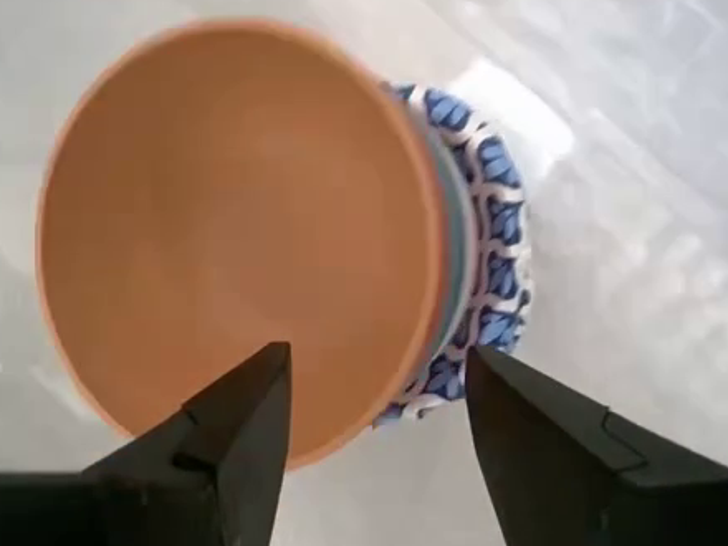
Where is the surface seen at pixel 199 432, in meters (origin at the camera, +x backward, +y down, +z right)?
(-0.066, 0.020, -0.021)

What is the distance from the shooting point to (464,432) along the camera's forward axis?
0.330m

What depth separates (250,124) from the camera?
0.232 meters

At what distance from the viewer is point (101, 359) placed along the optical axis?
0.214 metres

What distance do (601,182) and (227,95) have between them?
0.688 ft

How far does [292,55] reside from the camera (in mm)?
204

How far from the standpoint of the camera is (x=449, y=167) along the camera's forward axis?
9.36 inches

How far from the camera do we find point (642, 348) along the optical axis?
301 millimetres

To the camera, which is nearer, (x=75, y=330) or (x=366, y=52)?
(x=75, y=330)

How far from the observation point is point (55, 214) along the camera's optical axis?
21.2 centimetres

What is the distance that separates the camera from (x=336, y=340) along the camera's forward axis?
0.227 meters

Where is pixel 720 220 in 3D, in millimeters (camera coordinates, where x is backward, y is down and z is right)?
(-293, -27, 186)

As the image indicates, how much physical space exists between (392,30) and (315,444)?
0.267 metres

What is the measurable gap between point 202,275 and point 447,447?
0.186m

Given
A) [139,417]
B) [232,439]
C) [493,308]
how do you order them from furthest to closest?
[493,308] → [139,417] → [232,439]

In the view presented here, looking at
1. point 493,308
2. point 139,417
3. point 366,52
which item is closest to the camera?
point 139,417

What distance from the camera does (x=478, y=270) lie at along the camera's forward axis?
27.3 centimetres

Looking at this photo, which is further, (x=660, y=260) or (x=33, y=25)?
(x=33, y=25)

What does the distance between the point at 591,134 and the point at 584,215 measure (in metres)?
0.046

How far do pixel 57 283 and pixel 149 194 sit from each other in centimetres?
5.6

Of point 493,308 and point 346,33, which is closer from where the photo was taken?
point 493,308

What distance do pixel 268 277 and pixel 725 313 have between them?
0.237m

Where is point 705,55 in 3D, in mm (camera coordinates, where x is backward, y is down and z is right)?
(-297, -115, 180)
